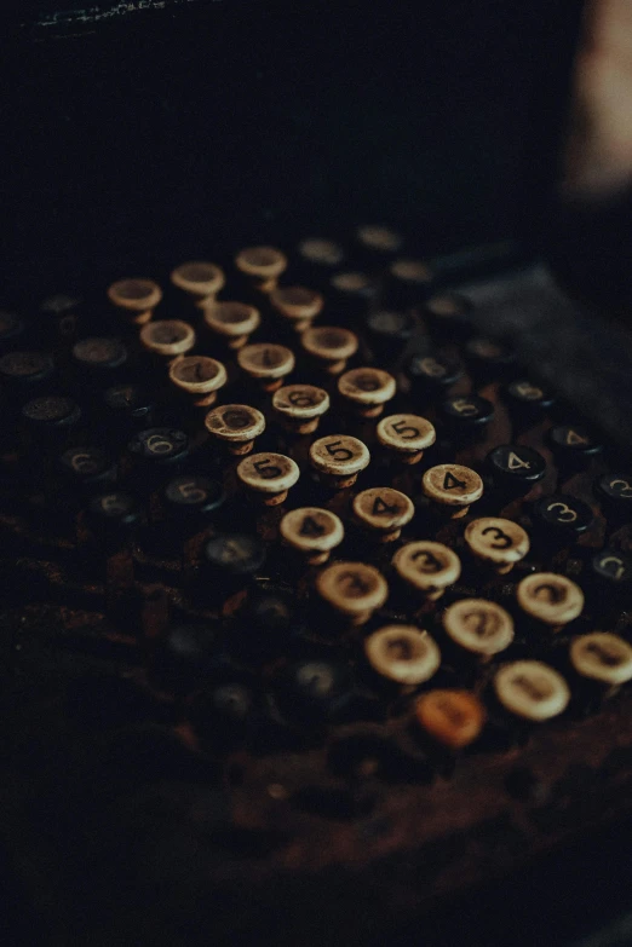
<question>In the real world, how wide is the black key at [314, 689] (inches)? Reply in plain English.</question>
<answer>Around 0.5 inches across.</answer>
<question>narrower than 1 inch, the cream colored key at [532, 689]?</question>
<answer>Yes</answer>
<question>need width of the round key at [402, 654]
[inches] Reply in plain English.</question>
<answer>Somewhere near 0.5 inches.</answer>
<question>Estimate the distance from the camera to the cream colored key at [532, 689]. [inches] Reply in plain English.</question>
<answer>It's 8.7 inches away.</answer>
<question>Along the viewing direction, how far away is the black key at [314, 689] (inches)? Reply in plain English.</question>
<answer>Approximately 8.8 inches.</answer>
